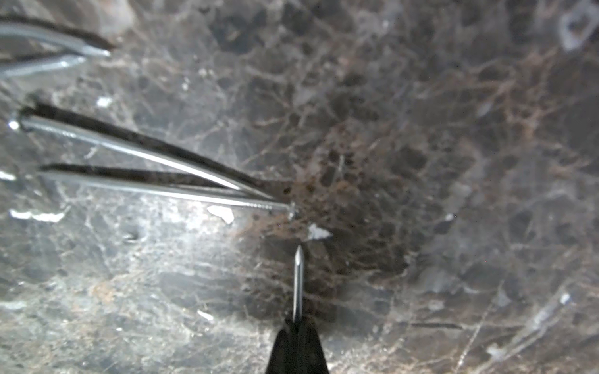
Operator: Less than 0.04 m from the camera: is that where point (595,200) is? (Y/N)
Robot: N
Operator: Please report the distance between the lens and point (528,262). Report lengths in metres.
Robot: 0.08 m
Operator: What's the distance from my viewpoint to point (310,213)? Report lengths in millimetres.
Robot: 78 mm
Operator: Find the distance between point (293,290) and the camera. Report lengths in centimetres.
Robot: 9 cm
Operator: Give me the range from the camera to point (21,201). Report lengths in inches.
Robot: 3 in
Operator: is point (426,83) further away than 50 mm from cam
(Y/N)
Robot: Y
